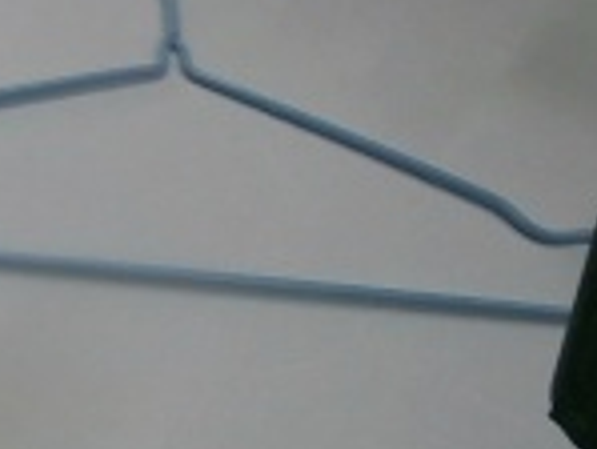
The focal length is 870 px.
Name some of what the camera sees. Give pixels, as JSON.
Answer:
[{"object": "whole hanger", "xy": [170, 58]}]

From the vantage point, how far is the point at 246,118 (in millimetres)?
343

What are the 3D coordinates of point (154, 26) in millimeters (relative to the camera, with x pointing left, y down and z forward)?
(60, -81, 361)

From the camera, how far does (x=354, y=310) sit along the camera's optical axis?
11.79 inches

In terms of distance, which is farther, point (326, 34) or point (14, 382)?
point (326, 34)

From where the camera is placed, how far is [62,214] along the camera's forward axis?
284 mm

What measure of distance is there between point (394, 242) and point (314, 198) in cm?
3.2

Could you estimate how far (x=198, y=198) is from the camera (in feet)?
1.011

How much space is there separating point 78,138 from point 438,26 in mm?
184

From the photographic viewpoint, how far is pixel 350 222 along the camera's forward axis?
0.325 meters

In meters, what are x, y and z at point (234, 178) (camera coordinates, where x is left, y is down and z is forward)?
(0.024, -0.016, 0.320)

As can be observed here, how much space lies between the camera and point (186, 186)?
1.017 feet

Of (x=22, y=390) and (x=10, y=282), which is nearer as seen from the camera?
(x=22, y=390)

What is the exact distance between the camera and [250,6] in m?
0.388

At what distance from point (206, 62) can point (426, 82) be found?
0.094 meters

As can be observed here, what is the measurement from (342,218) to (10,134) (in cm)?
12.2

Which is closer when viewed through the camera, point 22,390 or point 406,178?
point 22,390

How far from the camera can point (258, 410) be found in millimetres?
262
